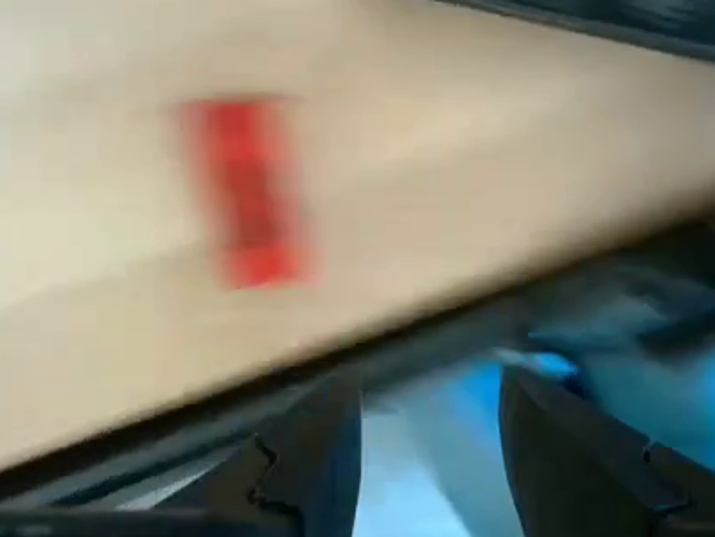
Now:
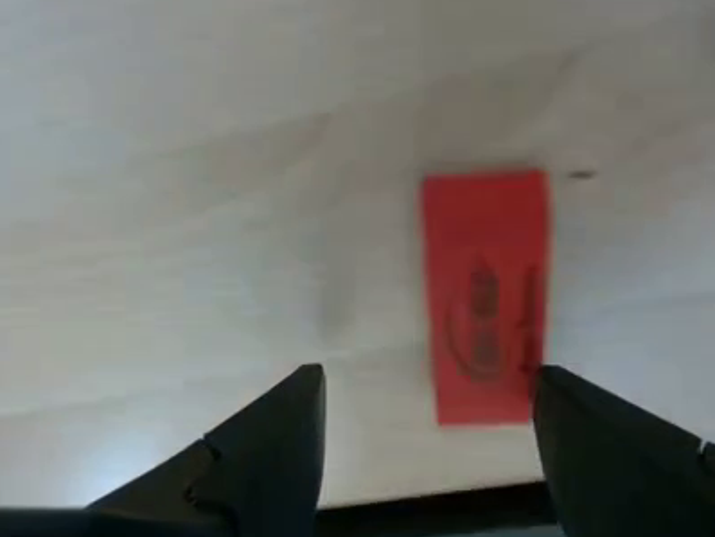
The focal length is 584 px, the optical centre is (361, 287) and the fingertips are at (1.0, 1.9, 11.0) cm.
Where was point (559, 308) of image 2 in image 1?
[310, 188]
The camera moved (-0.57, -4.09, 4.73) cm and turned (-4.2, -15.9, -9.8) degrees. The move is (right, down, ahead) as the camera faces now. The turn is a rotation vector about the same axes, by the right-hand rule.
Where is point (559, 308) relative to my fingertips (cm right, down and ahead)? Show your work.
In image 1: (310, 188)
Lens distortion: small
With the camera's turn undone = (310, 188) rotated by (4.2, 15.9, 9.8) degrees = (496, 148)
Shift in y = 148 - 308 = -160 px
Pixels from centre = 148 - 287 = -139 px
Depth = (focal length × move down - pixels from centre × move ahead) / shift = (584 × (-4.09) - (-139) × 4.73) / (-160) = (-2388.56 - (-657.47)) / (-160) = -1731.09 / (-160) = 10.8 cm
Right of the camera = (x - centre x) × depth / focal length = (559 - 361) × 10.8 / 584 = 3.7 cm
Down from the camera = (y - centre y) × depth / focal length = (308 - 287) × 10.8 / 584 = 0.4 cm
Offset = (right, down, depth) - fingertips = (3.7, 0.4, 10.8) - (1.0, 1.9, 11.0) = (2.7, -1.5, -0.2) cm
Is that point where the fingertips would close? maybe
